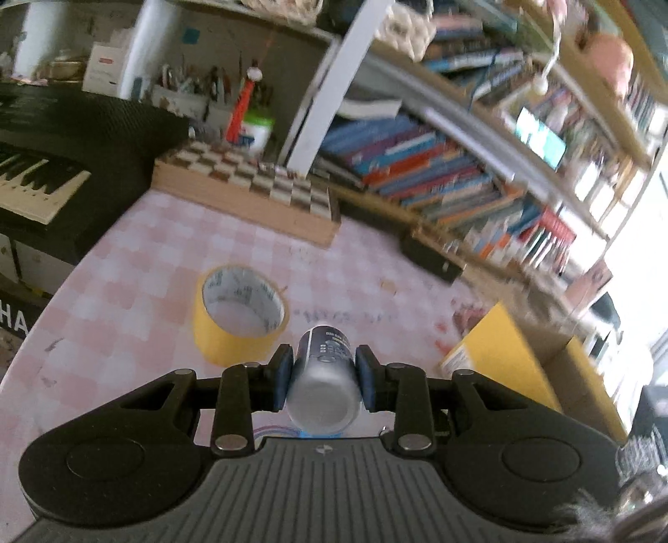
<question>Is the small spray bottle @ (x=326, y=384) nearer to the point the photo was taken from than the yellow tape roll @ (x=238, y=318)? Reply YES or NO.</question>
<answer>YES.</answer>
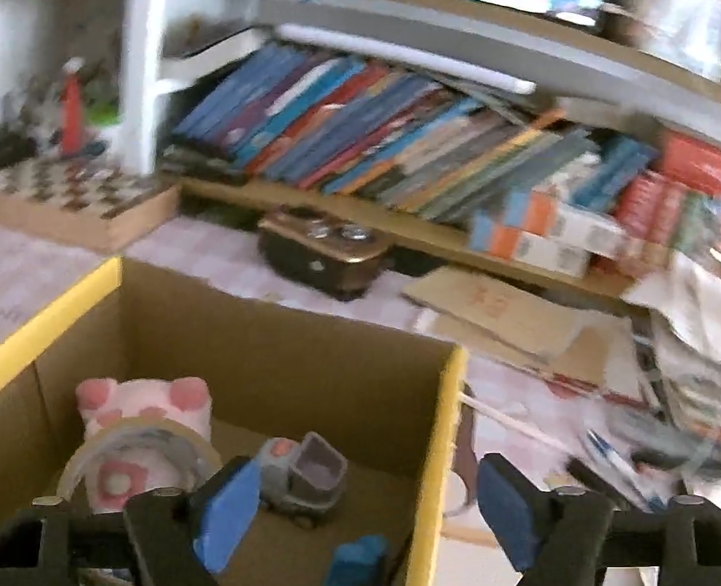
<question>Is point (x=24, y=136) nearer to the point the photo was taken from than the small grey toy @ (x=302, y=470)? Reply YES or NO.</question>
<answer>NO.</answer>
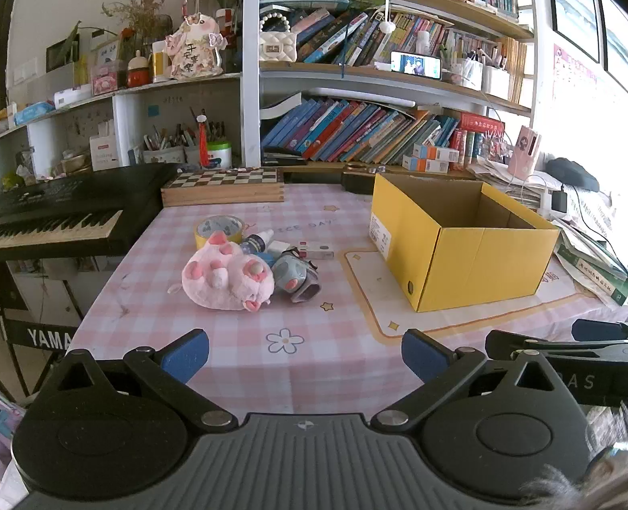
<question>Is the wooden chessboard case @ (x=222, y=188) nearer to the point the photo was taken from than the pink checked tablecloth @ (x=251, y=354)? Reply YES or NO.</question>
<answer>NO.</answer>
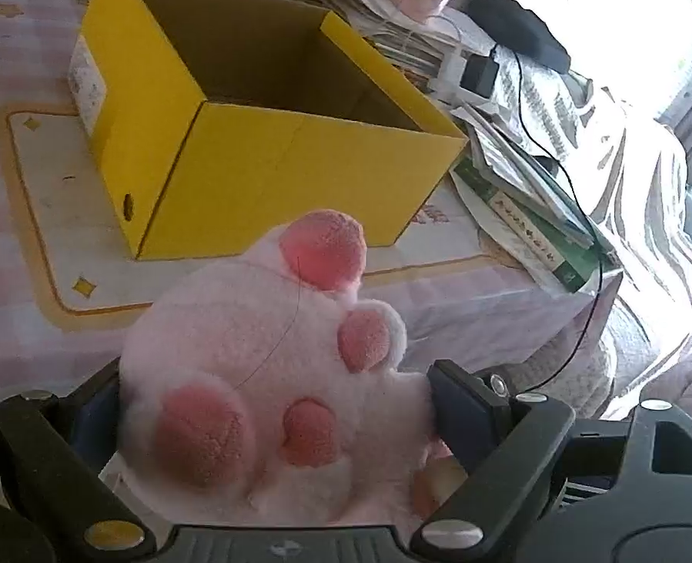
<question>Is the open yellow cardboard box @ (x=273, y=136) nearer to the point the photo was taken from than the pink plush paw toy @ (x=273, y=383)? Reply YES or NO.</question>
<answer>NO.</answer>
